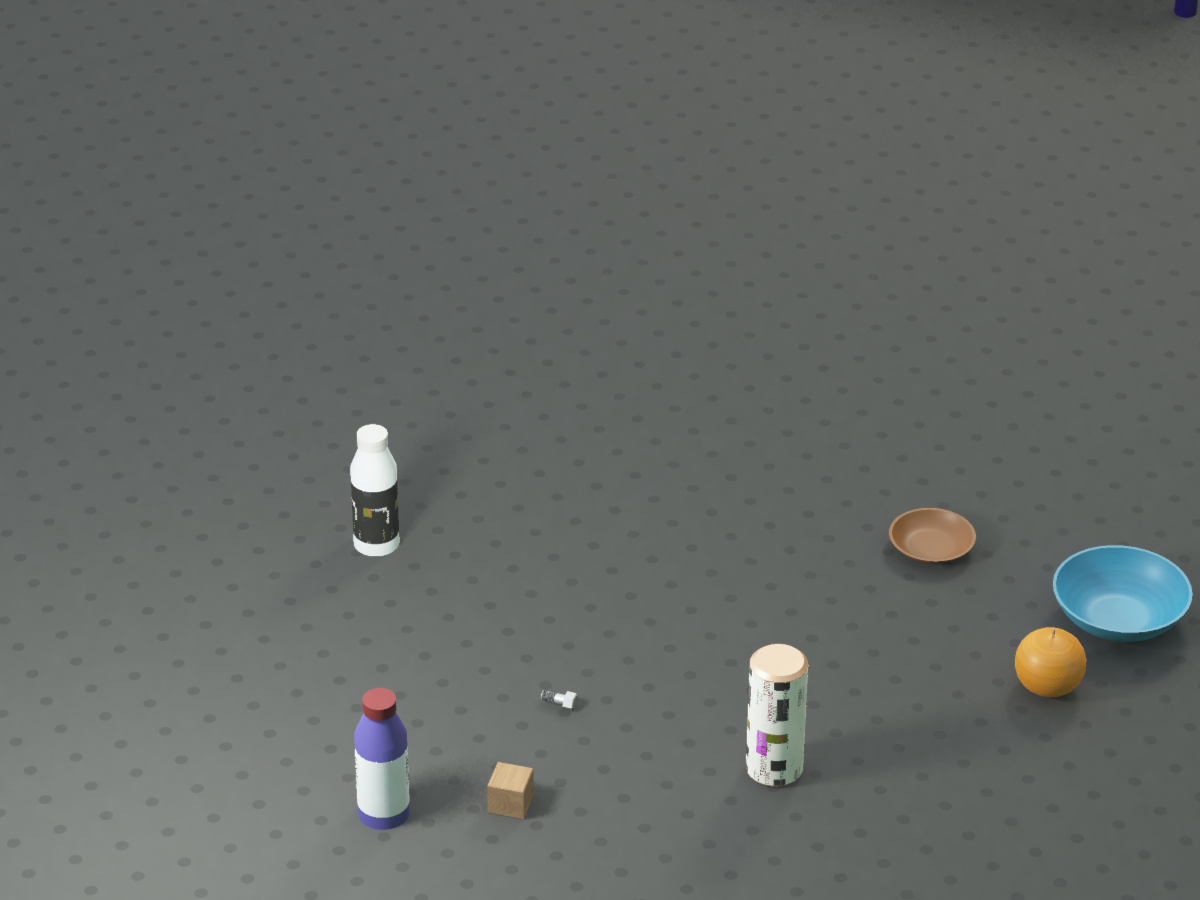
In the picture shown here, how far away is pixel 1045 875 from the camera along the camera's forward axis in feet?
10.721

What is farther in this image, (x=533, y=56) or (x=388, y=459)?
(x=533, y=56)

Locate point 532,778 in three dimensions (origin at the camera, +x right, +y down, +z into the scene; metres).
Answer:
(-0.062, 0.301, 3.332)

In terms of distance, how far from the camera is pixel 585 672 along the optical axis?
3491mm

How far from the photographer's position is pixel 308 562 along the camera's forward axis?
362.4 centimetres

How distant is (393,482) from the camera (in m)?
3.592

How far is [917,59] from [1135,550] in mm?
1017

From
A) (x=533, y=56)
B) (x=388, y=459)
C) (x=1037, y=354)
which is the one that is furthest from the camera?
(x=533, y=56)

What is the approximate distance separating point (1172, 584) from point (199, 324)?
1105 millimetres

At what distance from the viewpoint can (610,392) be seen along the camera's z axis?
3.858 metres

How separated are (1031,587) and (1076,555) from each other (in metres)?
0.057

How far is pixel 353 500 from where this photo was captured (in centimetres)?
360.6

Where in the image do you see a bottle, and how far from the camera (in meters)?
[374, 493], 3.585 meters

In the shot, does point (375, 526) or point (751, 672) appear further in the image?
point (375, 526)

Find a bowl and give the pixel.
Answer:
(1122,592)

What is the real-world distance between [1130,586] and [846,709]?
34.0 centimetres

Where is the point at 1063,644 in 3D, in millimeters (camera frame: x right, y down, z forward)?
(438, 184, 3433)

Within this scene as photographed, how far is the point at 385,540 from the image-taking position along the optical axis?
3.624 metres

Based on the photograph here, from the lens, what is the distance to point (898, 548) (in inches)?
142.47
